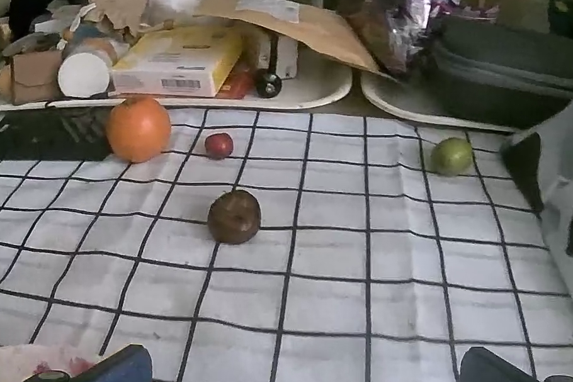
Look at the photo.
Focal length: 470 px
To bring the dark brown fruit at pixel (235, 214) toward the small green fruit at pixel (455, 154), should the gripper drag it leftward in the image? no
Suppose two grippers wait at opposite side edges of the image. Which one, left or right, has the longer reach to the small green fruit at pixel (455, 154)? left
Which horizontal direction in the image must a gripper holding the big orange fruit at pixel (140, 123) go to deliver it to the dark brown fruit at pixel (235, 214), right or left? right
